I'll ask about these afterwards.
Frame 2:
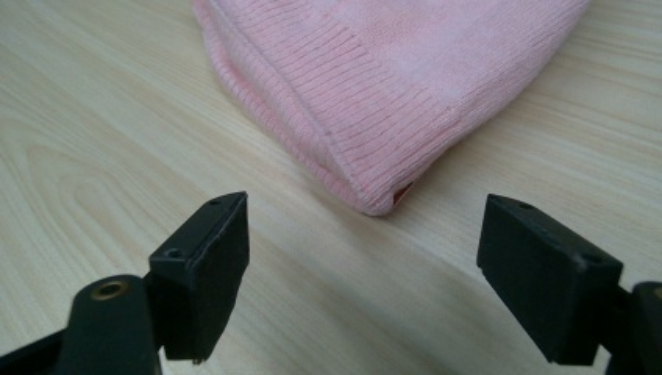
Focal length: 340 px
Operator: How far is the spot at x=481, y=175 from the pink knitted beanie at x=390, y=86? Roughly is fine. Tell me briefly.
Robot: About 0.05 m, straight-line.
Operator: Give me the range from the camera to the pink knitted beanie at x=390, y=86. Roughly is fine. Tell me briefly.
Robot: 0.14 m from the camera.
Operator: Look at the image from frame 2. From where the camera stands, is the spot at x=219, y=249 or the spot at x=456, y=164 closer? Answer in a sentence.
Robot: The spot at x=219, y=249 is nearer.
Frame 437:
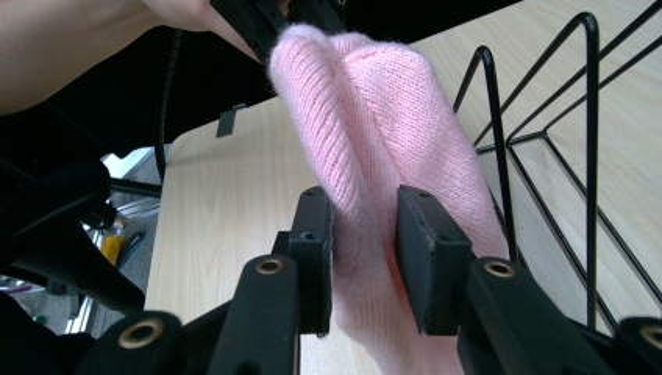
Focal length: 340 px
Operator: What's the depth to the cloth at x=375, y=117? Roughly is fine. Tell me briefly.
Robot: Around 0.13 m.
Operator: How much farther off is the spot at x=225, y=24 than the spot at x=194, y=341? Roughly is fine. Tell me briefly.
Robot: Estimated 0.15 m.
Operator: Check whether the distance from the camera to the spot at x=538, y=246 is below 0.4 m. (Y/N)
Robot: Y
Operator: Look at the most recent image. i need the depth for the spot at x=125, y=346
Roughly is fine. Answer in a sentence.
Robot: I'd say 0.05 m.
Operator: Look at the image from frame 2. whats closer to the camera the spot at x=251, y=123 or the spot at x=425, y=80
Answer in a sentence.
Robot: The spot at x=425, y=80 is nearer the lens.
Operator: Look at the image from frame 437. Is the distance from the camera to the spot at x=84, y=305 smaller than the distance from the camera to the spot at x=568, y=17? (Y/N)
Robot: N
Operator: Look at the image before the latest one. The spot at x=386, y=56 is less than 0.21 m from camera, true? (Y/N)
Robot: Y
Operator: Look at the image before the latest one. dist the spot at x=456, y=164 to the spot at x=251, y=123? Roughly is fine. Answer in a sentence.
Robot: My estimate is 0.10 m.
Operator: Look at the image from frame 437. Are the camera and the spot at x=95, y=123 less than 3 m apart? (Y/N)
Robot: Y
